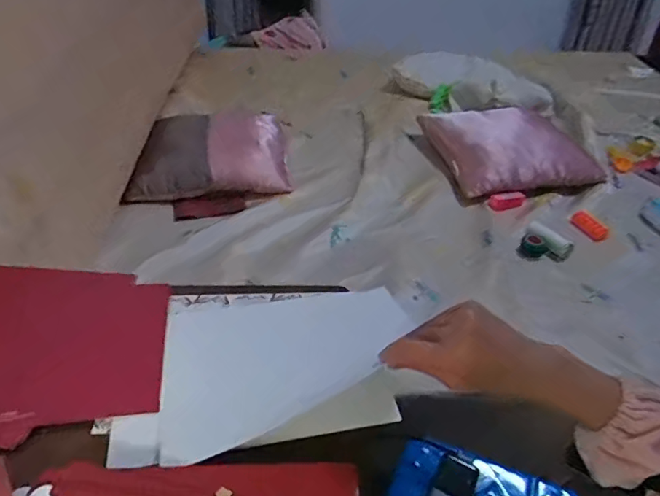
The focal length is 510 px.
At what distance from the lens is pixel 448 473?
27.21 inches

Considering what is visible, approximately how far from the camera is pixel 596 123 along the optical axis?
1.85m

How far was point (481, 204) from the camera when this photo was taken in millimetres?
1408

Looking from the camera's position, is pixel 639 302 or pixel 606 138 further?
pixel 606 138

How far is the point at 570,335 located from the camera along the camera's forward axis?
1.01 m

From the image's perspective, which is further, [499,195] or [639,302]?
[499,195]

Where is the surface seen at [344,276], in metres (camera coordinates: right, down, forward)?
(0.034, 0.067, 1.216)

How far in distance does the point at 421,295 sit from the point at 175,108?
1.12 meters

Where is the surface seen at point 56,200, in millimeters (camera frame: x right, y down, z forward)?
(-464, -81, 869)

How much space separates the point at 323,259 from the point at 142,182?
48.6cm

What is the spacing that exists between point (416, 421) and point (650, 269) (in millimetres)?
792

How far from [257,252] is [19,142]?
56.8 cm

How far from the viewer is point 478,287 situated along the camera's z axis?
1.09m

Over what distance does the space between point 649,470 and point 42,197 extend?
87.6 cm

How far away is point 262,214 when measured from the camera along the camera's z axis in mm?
1336

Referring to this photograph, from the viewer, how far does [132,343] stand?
1.743 ft

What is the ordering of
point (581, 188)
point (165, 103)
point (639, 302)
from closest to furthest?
point (639, 302), point (581, 188), point (165, 103)

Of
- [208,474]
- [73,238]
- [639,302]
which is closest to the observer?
[208,474]

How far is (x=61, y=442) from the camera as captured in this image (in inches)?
17.68

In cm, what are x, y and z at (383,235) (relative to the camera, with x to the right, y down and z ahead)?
(12.0, -2.7, 115.1)

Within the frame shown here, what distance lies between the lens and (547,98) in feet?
6.32

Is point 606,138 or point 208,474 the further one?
point 606,138

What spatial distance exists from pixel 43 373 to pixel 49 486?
0.14 m
